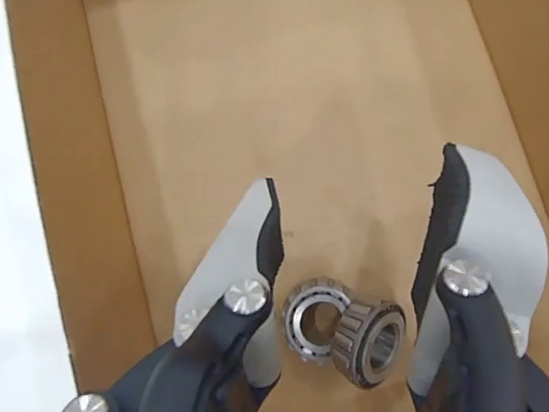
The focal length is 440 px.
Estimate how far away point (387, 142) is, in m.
0.220
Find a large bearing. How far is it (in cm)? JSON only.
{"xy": [320, 291], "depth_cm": 19.5}
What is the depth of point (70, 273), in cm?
15.8
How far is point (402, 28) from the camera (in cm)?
22.9
